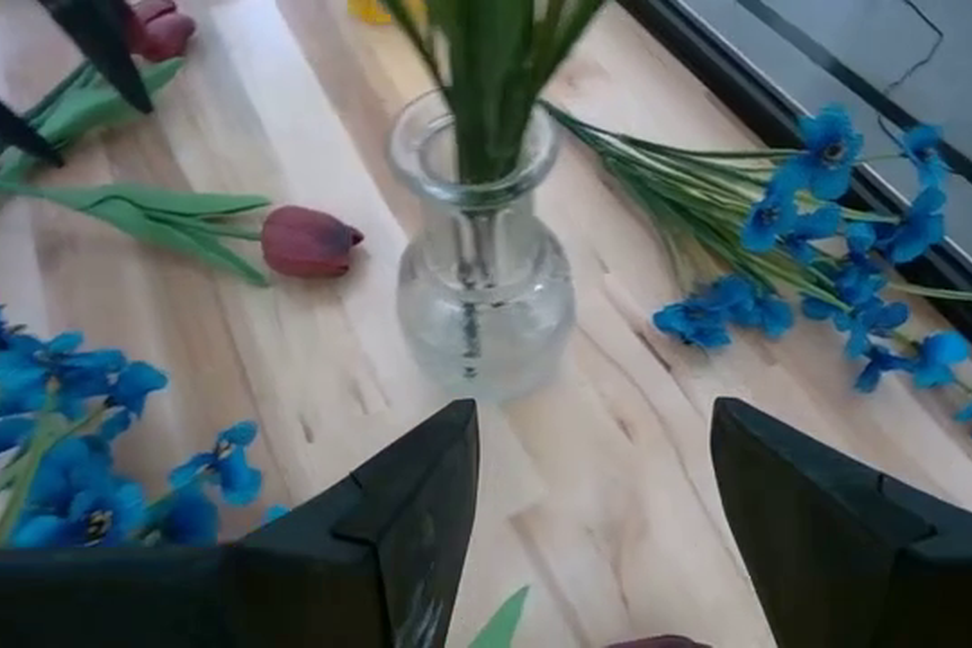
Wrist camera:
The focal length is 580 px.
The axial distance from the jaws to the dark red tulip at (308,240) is 19 cm.
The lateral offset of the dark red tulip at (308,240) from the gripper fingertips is 13 cm to the left.
